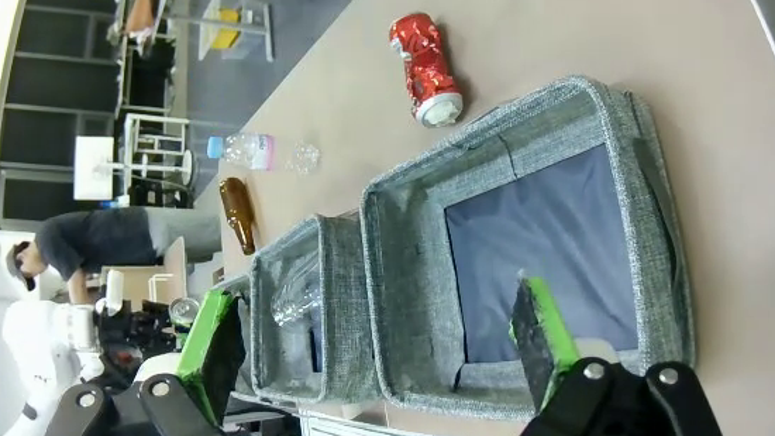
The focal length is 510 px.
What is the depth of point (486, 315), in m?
0.46
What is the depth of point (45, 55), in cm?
513.3
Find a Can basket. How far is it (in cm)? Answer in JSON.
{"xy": [637, 206], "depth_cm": 28.4}
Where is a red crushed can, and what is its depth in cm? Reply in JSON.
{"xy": [423, 68], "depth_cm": 52.2}
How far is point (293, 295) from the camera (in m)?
0.81
